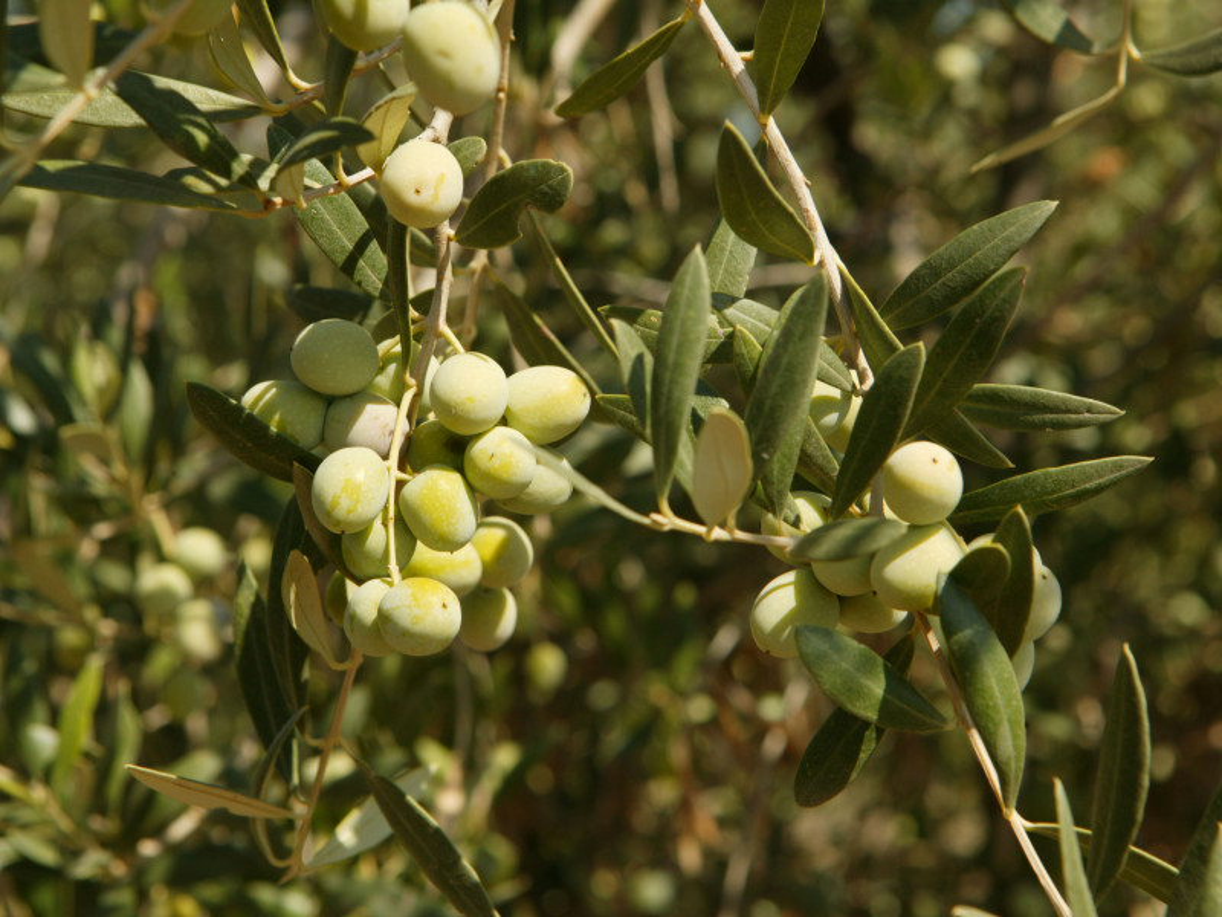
Q: How much distance separates the camera from the unripe olive seen at [914, 566]?
1) 22.8 cm
2) 33.8 cm
3) 50.0 cm
A: 2
Q: How far into the scene is the sunlit leaf seen at [677, 366], counting from the camera?
1) 17.0 cm
2) 33.5 cm
3) 8.6 cm
4) 4.4 cm
A: 2
Q: Which sits in front relative to the camera, the spot at pixel [776, 71] or the spot at pixel [433, 61]?
1) the spot at pixel [776, 71]
2) the spot at pixel [433, 61]
A: 2
Q: Could you work out the distance between the sunlit leaf seen at [677, 366] and the cluster of olives seen at [426, 485]?
1) 1.5 cm
2) 3.1 cm
3) 6.1 cm
A: 3
